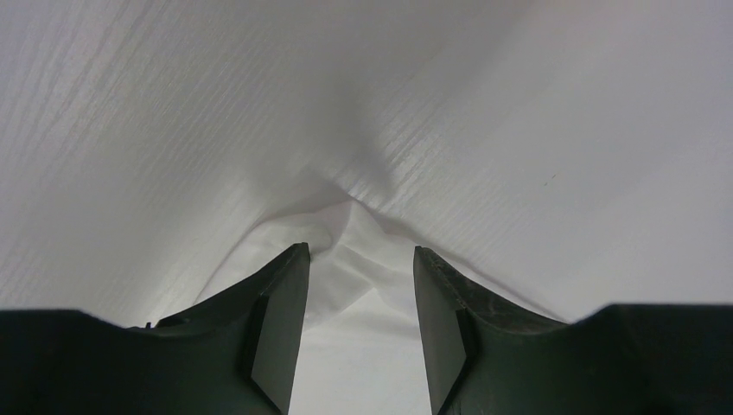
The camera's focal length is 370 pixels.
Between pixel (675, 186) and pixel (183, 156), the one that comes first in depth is pixel (183, 156).
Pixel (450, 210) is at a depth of 0.175 m.
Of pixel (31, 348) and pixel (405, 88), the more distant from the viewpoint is pixel (405, 88).
